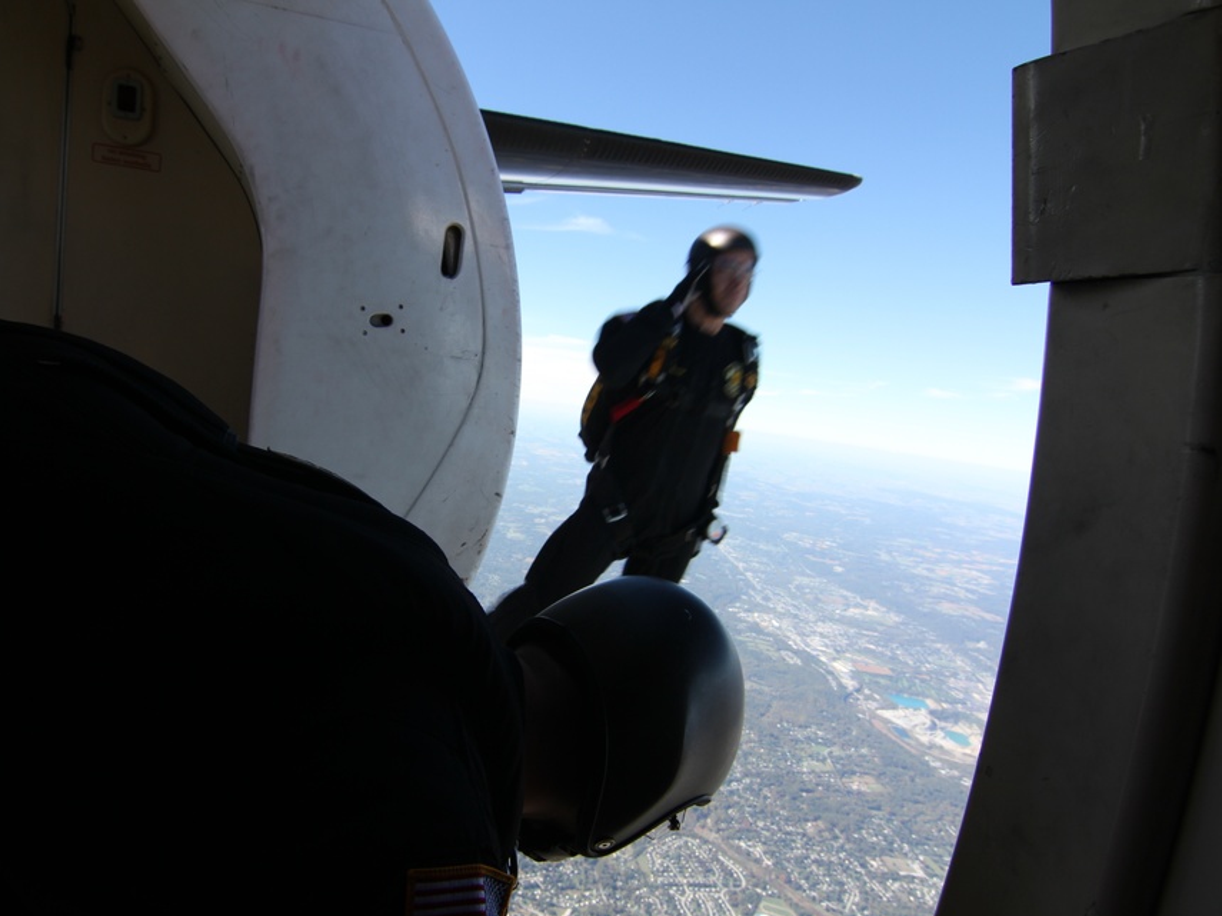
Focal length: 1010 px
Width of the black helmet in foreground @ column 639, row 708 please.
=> 0.27 meters.
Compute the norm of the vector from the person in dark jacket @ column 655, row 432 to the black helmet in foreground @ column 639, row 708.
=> 1.59 meters.
